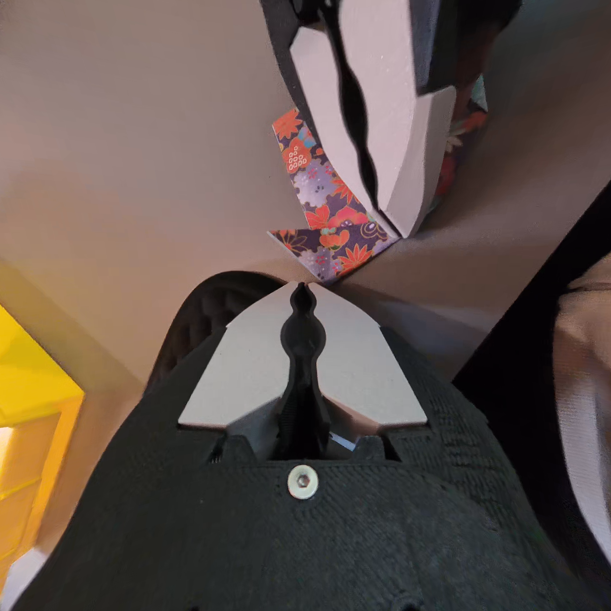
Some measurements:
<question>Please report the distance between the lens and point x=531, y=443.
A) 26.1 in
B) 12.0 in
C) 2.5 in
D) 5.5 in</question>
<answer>D) 5.5 in</answer>
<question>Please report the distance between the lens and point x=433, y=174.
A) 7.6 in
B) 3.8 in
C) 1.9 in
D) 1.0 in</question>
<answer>B) 3.8 in</answer>
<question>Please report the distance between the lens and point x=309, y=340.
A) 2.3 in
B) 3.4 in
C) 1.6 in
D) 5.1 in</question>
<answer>D) 5.1 in</answer>
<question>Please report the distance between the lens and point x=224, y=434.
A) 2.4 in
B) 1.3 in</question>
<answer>A) 2.4 in</answer>
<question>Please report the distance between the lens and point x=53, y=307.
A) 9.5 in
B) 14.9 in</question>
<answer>A) 9.5 in</answer>
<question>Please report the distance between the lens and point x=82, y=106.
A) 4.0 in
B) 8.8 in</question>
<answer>B) 8.8 in</answer>
